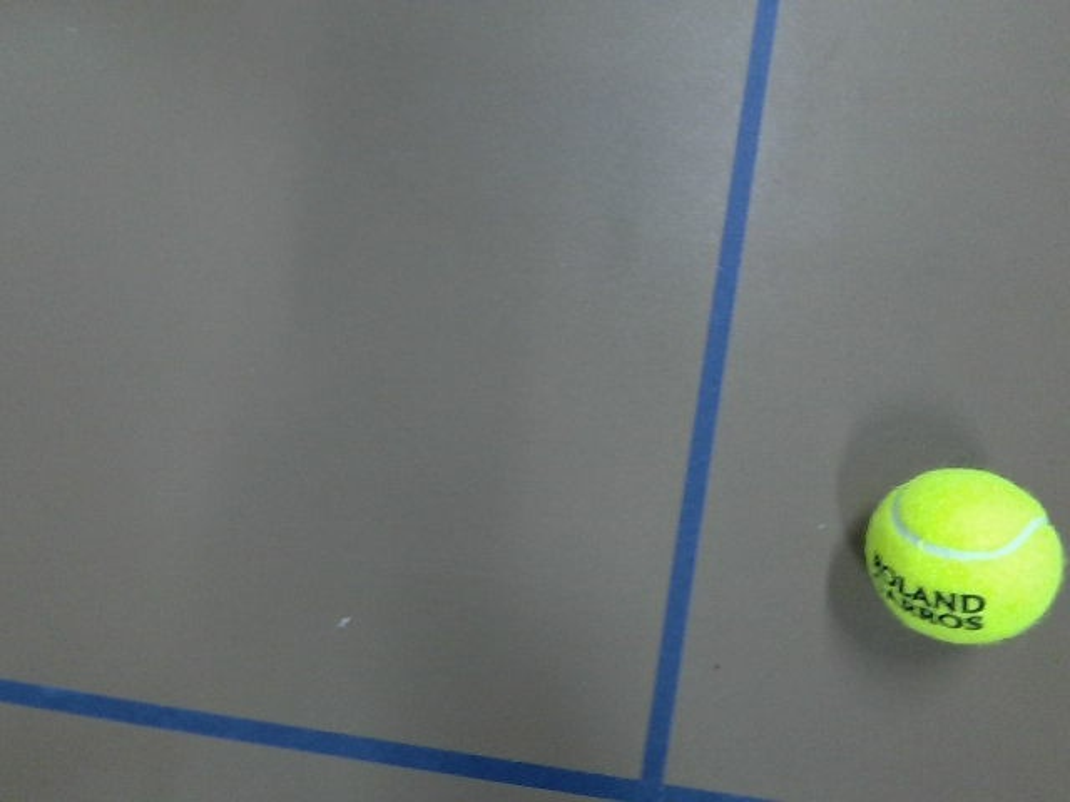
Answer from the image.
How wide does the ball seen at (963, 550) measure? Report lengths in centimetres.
about 7 centimetres

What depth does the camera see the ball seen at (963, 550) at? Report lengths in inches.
about 12 inches

